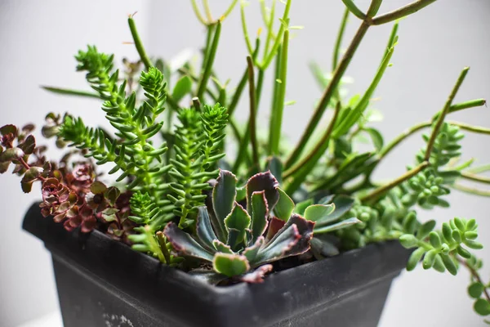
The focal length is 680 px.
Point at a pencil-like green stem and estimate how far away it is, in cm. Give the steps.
Location: (327, 95)
Edges: (288, 167), (365, 21)
Size in the image = √((365 - 288)² + (167 - 21)²) = 165 px
True size ≈ 10.4 cm
Distance = focal length · true size / size in the image = 680 · 10.4 / 165 = 42.9 cm
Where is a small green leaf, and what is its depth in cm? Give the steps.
Location: (259, 214)
Edges: (254, 241), (260, 191)
Size in the image = √((260 - 254)² + (241 - 191)²) = 50 px
True size ≈ 2.7 cm
Distance = focal length · true size / size in the image = 680 · 2.7 / 50 = 36.7 cm
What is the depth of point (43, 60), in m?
0.573
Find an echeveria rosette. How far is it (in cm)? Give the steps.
Location: (243, 229)
Edges: (170, 240), (314, 222)
Size in the image = √((314 - 170)² + (240 - 222)²) = 145 px
True size ≈ 7.9 cm
Distance = focal length · true size / size in the image = 680 · 7.9 / 145 = 37.0 cm
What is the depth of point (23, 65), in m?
0.551
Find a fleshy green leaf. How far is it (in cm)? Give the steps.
Location: (223, 201)
Edges: (219, 238), (227, 171)
Size in the image = √((227 - 219)² + (238 - 171)²) = 67 px
True size ≈ 3.8 cm
Distance = focal length · true size / size in the image = 680 · 3.8 / 67 = 38.6 cm
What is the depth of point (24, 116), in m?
0.564
